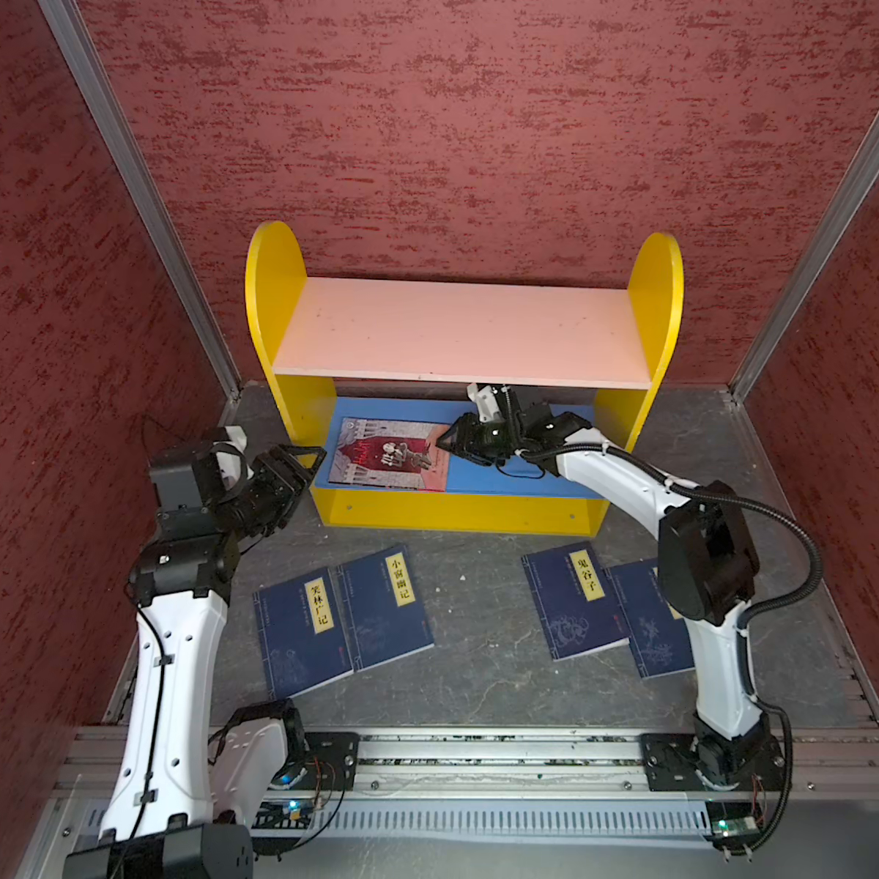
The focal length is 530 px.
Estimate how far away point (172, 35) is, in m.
0.745
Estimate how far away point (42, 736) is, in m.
0.714
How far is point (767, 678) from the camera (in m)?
0.840
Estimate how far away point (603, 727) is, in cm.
79.0
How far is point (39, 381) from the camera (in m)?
0.701
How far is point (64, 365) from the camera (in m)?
0.746
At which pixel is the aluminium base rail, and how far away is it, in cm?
(864, 768), 76.9 cm
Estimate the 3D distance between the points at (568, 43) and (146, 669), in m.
0.902
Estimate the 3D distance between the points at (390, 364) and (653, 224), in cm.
59.2
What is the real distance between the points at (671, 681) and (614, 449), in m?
0.433
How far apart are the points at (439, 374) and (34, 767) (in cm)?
75.0
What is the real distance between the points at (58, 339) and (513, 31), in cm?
75.9
